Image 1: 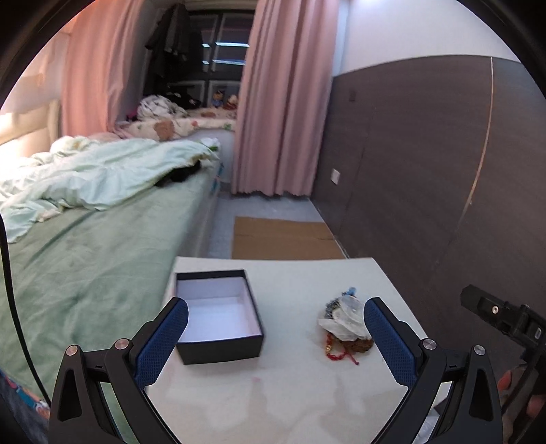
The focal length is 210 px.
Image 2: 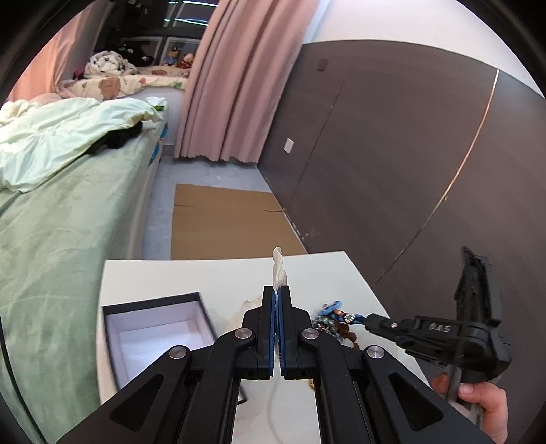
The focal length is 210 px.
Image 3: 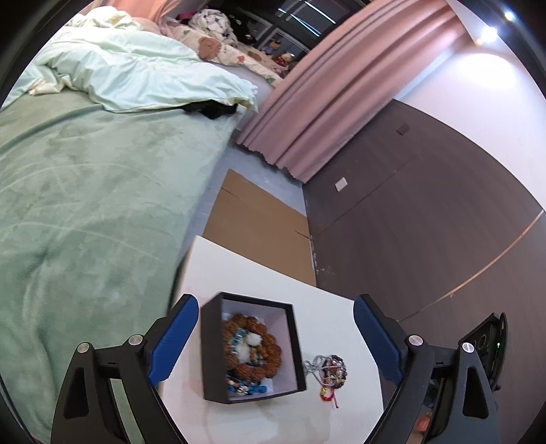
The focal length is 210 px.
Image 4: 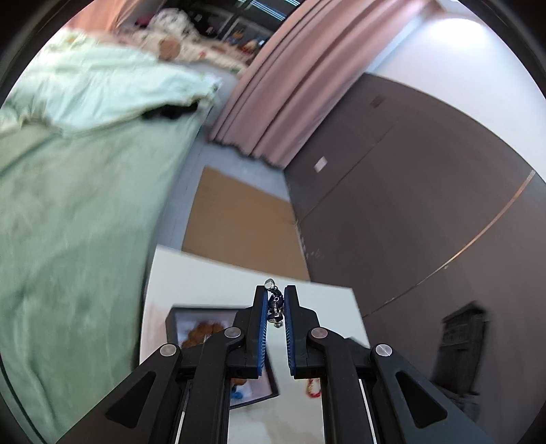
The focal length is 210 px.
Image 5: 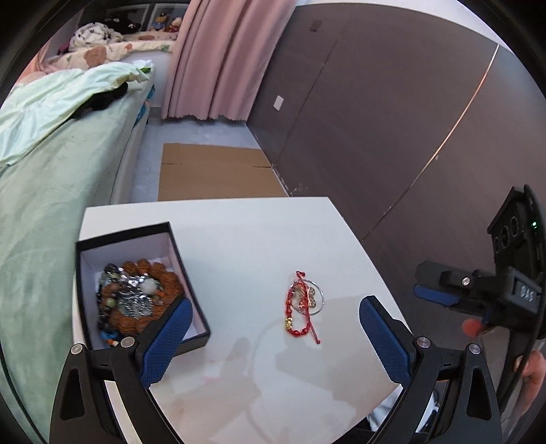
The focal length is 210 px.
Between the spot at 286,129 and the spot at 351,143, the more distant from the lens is the spot at 286,129.
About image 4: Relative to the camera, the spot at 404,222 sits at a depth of 75.2 cm.
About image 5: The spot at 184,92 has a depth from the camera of 112.3 cm.
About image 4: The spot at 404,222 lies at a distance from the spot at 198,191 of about 102.6 cm.
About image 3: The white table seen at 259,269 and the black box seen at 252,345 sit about 13.6 cm from each other.
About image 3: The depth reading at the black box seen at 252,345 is 23.8 cm.
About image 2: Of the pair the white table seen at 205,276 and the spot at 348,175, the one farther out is the spot at 348,175.
